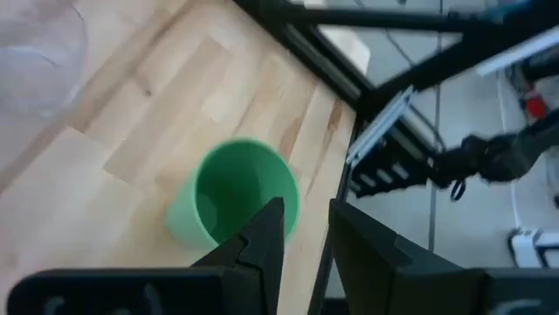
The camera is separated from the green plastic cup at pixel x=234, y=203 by 296 mm.
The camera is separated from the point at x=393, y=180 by 608 mm.
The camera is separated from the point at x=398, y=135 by 535 mm.
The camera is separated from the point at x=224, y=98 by 355 mm.
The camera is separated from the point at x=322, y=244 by 387 mm.
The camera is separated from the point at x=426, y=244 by 1873 mm.
